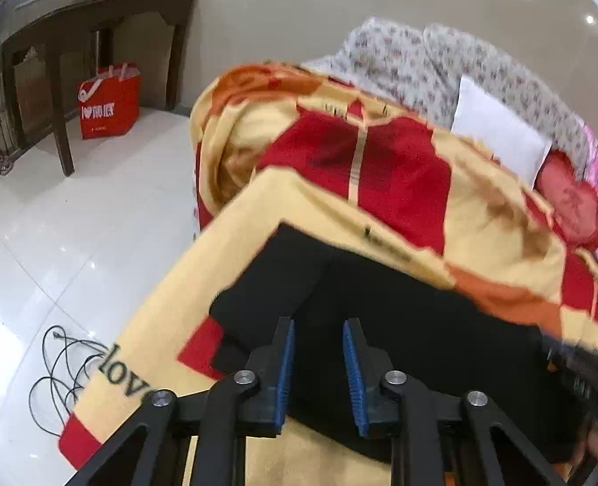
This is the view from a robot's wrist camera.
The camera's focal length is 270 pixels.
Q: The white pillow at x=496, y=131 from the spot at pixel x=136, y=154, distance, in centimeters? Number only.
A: 145.2
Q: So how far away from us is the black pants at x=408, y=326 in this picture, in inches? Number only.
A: 7.1
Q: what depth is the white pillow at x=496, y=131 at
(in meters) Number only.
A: 0.629
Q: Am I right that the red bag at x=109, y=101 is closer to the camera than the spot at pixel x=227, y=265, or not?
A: no
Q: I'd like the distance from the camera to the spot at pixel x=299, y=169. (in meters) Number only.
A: 0.310
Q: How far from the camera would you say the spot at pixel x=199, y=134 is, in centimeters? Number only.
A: 41.1
